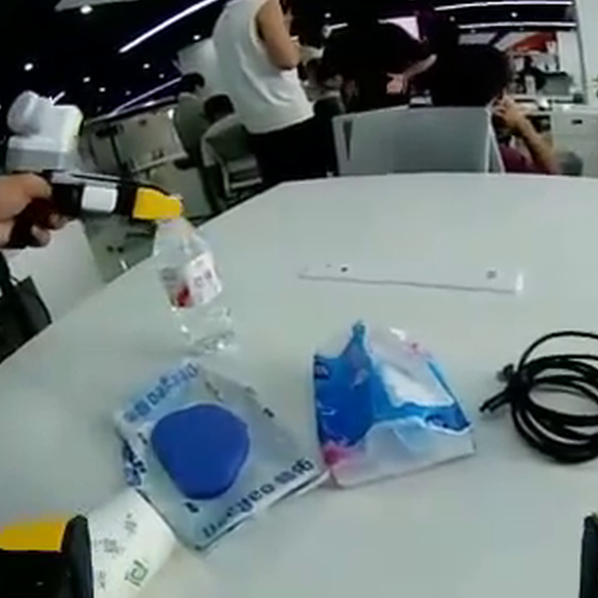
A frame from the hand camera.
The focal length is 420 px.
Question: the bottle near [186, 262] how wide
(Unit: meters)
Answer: 0.057

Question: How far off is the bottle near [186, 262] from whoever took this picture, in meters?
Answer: 0.412

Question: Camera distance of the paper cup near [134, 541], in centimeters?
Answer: 22.5

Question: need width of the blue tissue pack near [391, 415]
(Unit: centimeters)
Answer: 10.3

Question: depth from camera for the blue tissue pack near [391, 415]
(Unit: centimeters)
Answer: 27.0

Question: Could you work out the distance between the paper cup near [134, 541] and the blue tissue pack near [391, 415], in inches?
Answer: 7.4

